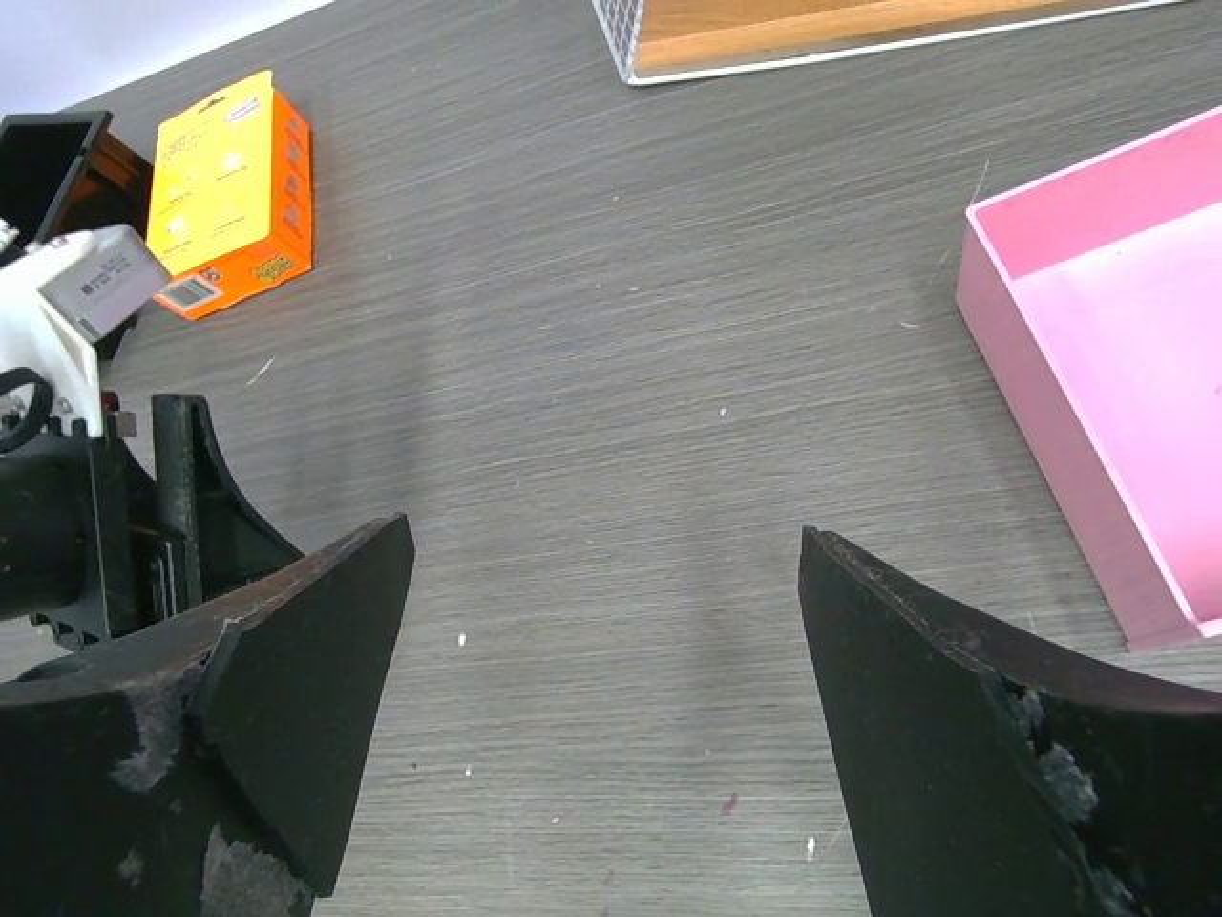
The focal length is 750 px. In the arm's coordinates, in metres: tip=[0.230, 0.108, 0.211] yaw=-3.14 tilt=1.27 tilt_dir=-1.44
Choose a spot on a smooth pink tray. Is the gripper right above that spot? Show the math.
Smooth pink tray: pixel (1093, 266)
Where the gripper would land: (776, 654)
Offset right in the picture ≈ 0.150 m
Offset up in the picture ≈ 0.160 m
Picture right, in the arm's axes = (cos(yaw), sin(yaw)) = (cos(-3.14), sin(-3.14)) = (-1.000, -0.002)
Picture up, in the arm's axes = (-sin(yaw), cos(yaw)) = (0.002, -1.000)
Move = offset right × picture right + offset up × picture up = 0.150 × (-1.000, -0.002) + 0.160 × (0.002, -1.000) = (-0.150, -0.160) m
Target = tip + move = (0.230, 0.108) + (-0.150, -0.160) = (0.080, -0.052) m
Length of the move = √((-0.150)² + (-0.160)²) = 0.219 m
Lined up (within 0.02 m)? 0.219 ≥ 0.02, so no
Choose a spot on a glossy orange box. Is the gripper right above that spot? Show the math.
Glossy orange box: pixel (231, 214)
Where the gripper would land: (776, 654)
Offset right in the picture ≈ -0.317 m
Offset up in the picture ≈ 0.280 m
Picture right, in the arm's axes = (cos(yaw), sin(yaw)) = (cos(-3.14), sin(-3.14)) = (-1.000, -0.002)
Picture up, in the arm's axes = (-sin(yaw), cos(yaw)) = (0.002, -1.000)
Move = offset right × picture right + offset up × picture up = -0.317 × (-1.000, -0.002) + 0.280 × (0.002, -1.000) = (0.318, -0.279) m
Target = tip + move = (0.230, 0.108) + (0.318, -0.279) = (0.548, -0.171) m
Length of the move = √(0.318² + (-0.279)²) = 0.423 m
Lined up (within 0.02 m)? 0.423 ≥ 0.02, so no
